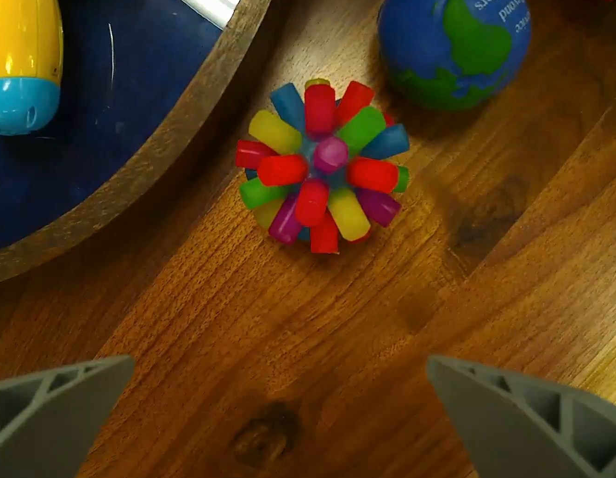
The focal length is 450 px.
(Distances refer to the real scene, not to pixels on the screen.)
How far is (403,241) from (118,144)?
0.509 feet

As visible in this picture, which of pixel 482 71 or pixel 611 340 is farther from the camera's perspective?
pixel 611 340

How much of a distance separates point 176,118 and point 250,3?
0.057 m

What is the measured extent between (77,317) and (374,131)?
0.192 meters

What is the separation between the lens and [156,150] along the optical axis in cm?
18.8

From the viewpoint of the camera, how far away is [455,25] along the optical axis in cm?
16.2

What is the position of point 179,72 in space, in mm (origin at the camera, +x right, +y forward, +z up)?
(-63, 217, 84)

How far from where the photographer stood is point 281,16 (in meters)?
0.223

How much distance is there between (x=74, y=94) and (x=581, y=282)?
28.3cm

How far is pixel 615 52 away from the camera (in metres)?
0.221

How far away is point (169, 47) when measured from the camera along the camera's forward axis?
21.6cm

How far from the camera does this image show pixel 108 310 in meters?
0.241

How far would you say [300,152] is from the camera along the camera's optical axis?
0.588ft

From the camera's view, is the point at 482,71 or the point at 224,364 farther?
the point at 224,364

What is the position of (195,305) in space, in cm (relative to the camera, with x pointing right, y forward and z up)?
(-6.0, 23.9, -3.7)

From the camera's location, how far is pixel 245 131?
0.230m

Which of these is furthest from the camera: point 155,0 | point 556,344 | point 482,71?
point 556,344

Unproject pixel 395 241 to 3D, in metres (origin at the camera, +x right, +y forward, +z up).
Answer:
(0.046, 0.233, -0.002)

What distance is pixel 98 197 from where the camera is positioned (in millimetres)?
190

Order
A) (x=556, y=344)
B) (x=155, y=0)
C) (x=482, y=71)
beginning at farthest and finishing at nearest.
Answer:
(x=556, y=344) > (x=155, y=0) > (x=482, y=71)

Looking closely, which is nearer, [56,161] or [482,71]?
[482,71]

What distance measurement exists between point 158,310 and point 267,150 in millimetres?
116

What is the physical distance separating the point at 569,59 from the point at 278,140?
163mm
